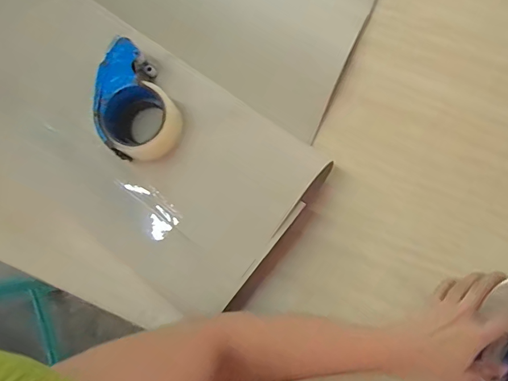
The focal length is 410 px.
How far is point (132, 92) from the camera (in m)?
0.52
